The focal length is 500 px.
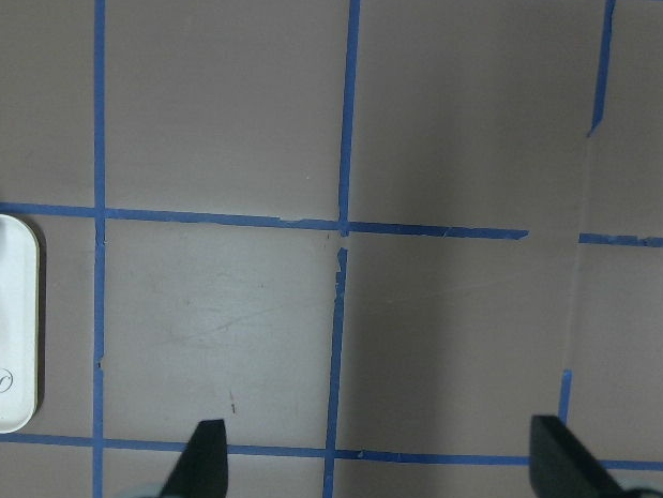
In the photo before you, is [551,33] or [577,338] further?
[577,338]

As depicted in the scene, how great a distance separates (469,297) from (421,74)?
0.741 feet

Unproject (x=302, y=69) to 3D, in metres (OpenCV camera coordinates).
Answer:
(-0.028, -0.172, 0.478)

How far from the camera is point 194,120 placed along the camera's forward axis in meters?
0.486

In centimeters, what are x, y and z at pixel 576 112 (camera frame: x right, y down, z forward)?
(24.0, -13.3, 48.3)

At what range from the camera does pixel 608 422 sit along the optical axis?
0.527m

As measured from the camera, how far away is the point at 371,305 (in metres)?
0.511

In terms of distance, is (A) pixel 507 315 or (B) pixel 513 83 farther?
(A) pixel 507 315

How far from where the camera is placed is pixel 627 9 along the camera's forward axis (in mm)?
468

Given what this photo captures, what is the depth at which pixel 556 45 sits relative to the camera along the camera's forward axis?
18.63 inches

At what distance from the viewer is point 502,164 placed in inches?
19.30

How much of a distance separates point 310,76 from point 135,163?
0.189 meters

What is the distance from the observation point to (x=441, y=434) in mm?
529

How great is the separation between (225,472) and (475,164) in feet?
1.363

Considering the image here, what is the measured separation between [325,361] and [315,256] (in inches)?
4.34

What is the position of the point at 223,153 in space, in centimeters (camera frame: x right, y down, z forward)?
(-10.5, -9.3, 49.0)

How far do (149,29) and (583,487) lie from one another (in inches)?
19.73

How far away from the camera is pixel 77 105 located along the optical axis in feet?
1.588

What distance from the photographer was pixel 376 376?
52.1 cm

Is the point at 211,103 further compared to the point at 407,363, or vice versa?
the point at 407,363

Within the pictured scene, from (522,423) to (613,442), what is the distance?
10.3 cm
